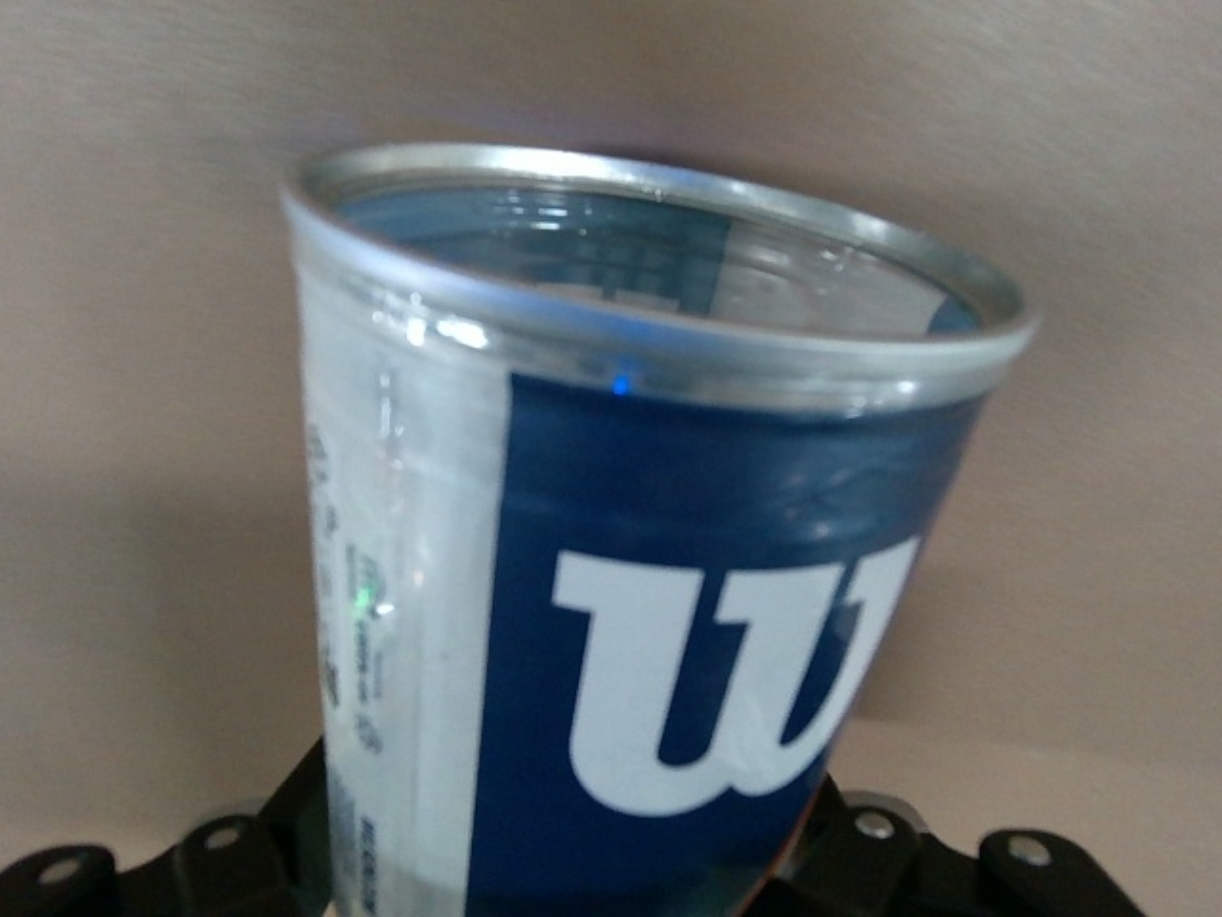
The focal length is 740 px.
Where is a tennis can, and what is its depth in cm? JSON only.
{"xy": [631, 554], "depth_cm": 8.0}
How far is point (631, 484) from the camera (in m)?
0.079
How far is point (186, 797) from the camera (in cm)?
20.7
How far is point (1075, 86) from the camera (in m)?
0.099
